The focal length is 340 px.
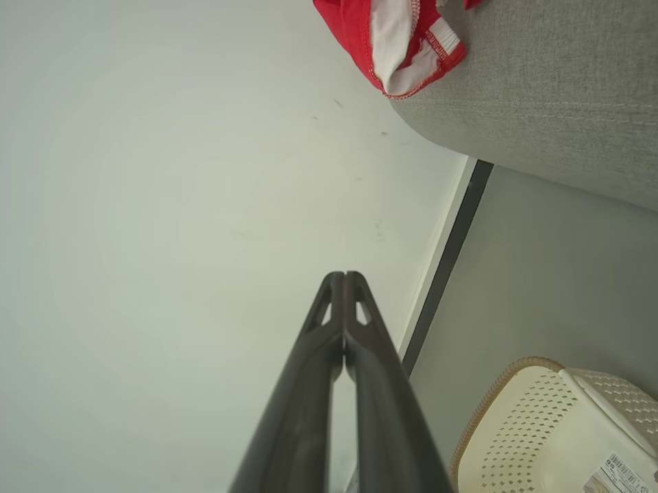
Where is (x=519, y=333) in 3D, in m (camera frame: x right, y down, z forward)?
(0.341, 0.155, 0.550)

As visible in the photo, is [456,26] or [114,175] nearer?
[456,26]

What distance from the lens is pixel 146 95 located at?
54.4cm

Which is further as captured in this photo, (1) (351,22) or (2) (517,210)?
(2) (517,210)

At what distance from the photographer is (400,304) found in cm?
78.6

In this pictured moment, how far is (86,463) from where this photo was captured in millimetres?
852

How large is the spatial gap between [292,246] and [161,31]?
0.396 meters

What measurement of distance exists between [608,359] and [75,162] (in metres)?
0.859

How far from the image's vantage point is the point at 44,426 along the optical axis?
0.775 m

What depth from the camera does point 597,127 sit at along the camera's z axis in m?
0.167

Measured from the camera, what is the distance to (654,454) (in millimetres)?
248

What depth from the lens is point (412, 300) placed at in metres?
0.785

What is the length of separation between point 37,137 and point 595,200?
85.3 cm

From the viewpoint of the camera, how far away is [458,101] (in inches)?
11.13

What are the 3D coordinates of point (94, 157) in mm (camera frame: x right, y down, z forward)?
(-379, -143, 566)

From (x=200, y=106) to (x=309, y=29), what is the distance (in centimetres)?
21.1

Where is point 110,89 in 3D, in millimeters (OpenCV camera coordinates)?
(-329, -238, 532)

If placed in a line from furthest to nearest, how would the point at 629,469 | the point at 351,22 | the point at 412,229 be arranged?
the point at 412,229 → the point at 629,469 → the point at 351,22

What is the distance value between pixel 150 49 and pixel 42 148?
0.233 meters

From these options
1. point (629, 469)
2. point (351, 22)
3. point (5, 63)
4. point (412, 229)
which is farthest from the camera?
point (412, 229)

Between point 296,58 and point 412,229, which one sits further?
point 412,229

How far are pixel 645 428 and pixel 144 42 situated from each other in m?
0.796

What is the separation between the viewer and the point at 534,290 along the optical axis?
536 mm
